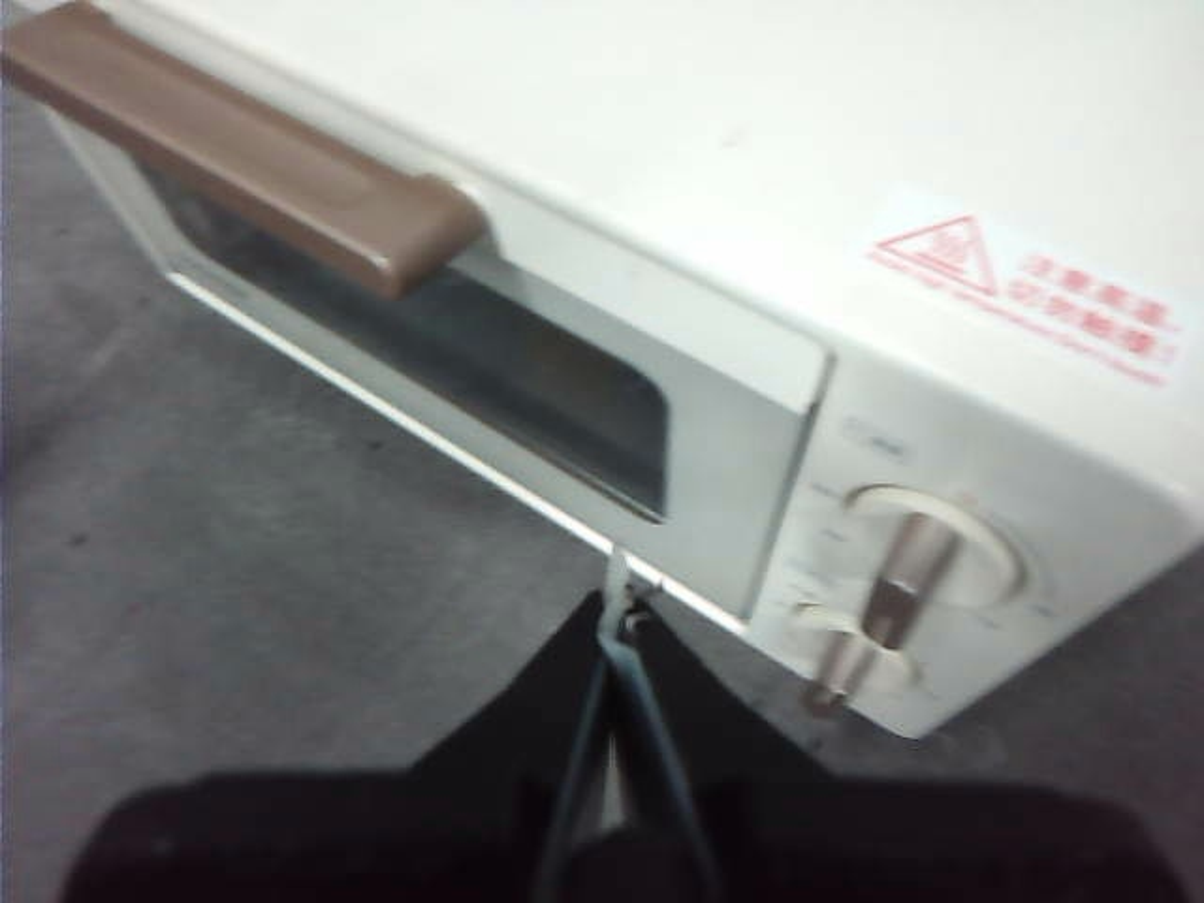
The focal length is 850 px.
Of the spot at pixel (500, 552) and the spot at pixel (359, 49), the spot at pixel (500, 552) is lower.
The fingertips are 0.18 metres off the table.
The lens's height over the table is 0.31 metres.
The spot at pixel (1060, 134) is 0.20 metres above the table.
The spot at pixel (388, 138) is 0.19 metres above the table.
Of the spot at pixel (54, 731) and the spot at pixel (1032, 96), the spot at pixel (1032, 96) is higher.
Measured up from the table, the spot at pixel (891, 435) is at 0.18 metres.
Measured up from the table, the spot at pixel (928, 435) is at 0.18 metres.
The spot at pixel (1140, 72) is 0.20 metres above the table.
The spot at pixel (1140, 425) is 0.20 metres above the table.
